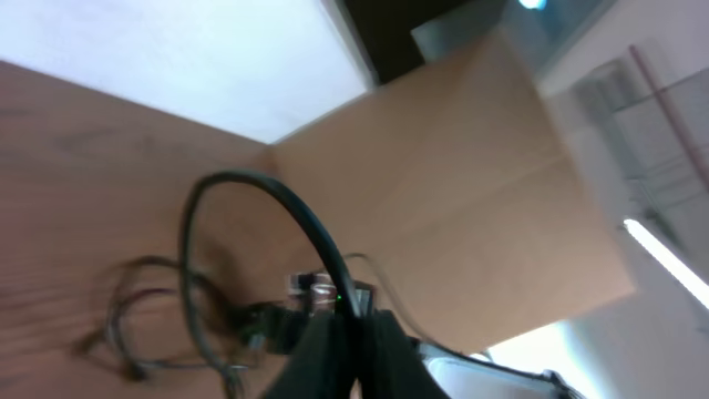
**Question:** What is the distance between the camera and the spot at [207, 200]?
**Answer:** The camera is 697 mm from the spot at [207, 200].

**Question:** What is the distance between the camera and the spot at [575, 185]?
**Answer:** The camera is 954 mm from the spot at [575, 185].

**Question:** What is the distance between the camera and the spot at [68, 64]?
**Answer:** The camera is 472 mm from the spot at [68, 64].

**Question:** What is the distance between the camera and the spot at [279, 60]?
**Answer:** The camera is 711 mm from the spot at [279, 60].

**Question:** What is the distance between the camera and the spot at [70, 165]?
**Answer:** The camera is 447 mm from the spot at [70, 165].

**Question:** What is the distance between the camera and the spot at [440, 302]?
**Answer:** The camera is 1017 mm from the spot at [440, 302].

